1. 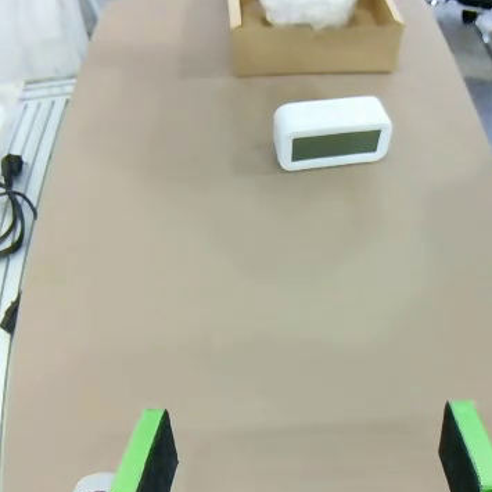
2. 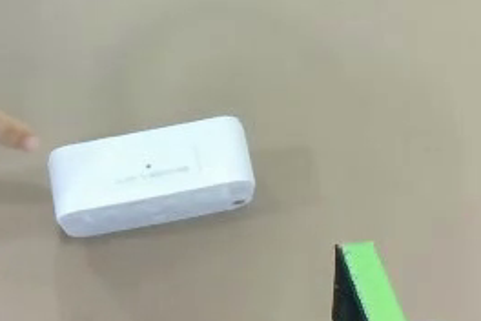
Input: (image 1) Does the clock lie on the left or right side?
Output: right
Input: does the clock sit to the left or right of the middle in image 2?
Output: left
